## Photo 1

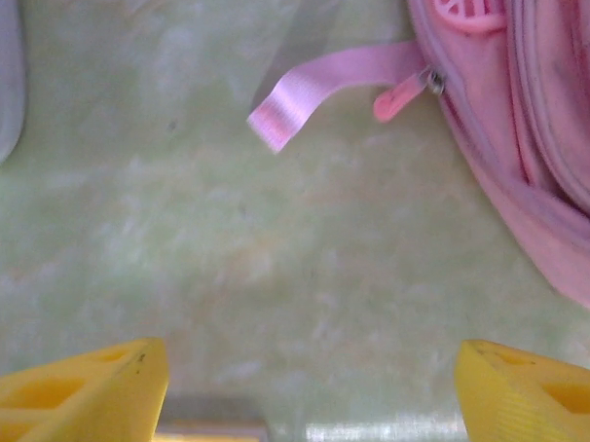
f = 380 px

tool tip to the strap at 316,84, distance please 0.134 m
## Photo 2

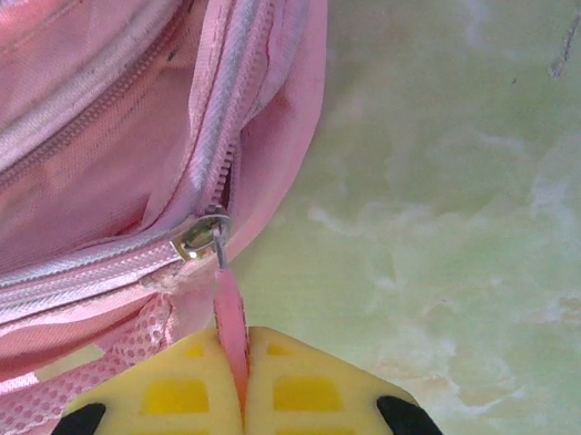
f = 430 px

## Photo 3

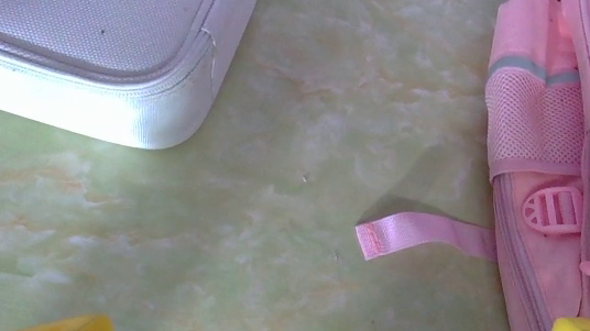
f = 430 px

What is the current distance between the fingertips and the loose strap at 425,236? 0.225 m
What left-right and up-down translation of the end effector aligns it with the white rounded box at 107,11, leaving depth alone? left 0.114 m; up 0.040 m
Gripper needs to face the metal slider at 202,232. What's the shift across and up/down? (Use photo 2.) left 0.009 m; up 0.018 m
